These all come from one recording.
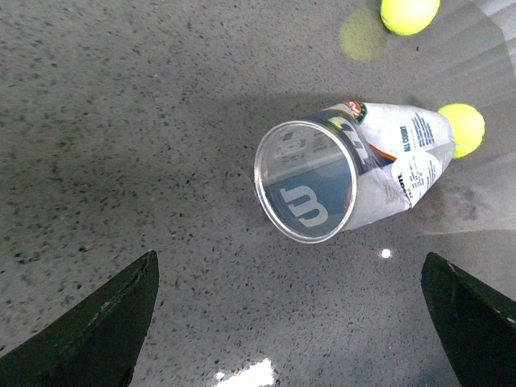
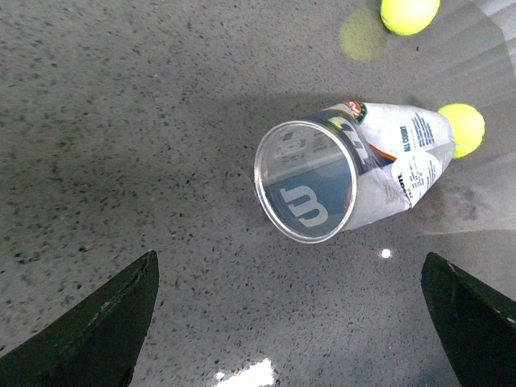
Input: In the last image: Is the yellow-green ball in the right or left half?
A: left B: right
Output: B: right
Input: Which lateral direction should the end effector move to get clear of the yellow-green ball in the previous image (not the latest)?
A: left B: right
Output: A: left
